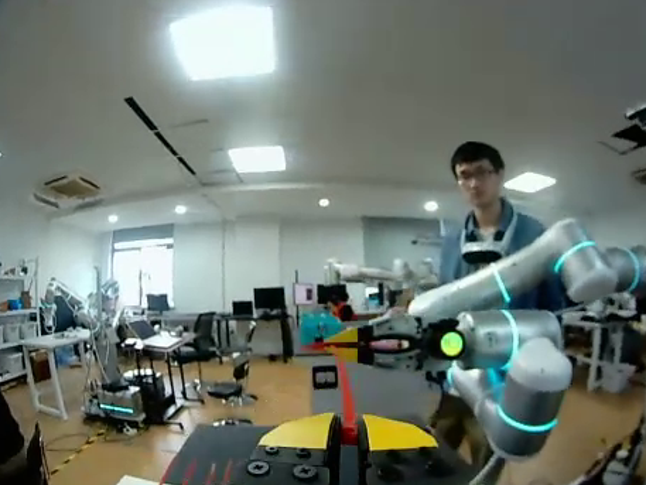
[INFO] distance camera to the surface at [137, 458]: 4.7 ft
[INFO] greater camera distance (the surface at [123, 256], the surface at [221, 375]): the surface at [123, 256]
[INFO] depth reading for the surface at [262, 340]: 15.7 ft
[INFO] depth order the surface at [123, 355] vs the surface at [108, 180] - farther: the surface at [123, 355]
